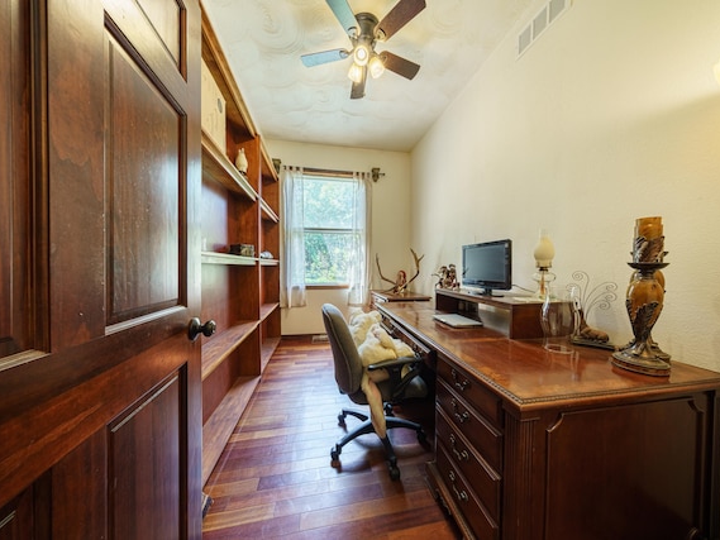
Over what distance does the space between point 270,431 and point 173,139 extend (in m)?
1.76

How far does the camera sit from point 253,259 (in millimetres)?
2147

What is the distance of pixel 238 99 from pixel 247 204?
824 mm

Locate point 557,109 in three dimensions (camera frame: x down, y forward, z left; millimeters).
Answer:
(-941, 1571, -1159)

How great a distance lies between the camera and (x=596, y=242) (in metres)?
1.35

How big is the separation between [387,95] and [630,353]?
2702 mm

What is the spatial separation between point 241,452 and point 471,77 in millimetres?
3346

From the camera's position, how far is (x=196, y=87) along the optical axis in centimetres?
95

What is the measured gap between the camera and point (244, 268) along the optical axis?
2438mm

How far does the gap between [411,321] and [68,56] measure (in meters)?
1.73

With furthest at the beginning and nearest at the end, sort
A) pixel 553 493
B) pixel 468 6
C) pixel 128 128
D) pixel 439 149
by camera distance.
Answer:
1. pixel 439 149
2. pixel 468 6
3. pixel 553 493
4. pixel 128 128

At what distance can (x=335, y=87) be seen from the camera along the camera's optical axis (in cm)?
254

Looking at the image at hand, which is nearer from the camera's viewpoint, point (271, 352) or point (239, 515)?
point (239, 515)

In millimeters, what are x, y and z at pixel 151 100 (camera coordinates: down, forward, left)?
(-433, 700, 532)

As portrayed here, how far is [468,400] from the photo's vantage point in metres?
1.03

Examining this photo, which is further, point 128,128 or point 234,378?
point 234,378

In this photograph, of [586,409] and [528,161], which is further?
[528,161]

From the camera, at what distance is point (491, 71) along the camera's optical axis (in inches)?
83.9

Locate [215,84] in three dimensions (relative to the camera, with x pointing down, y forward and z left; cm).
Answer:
(-116, 171, 90)

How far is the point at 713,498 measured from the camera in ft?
2.84

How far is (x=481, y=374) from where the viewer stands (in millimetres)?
936

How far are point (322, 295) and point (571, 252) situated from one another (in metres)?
2.90

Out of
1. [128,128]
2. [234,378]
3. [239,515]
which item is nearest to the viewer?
[128,128]
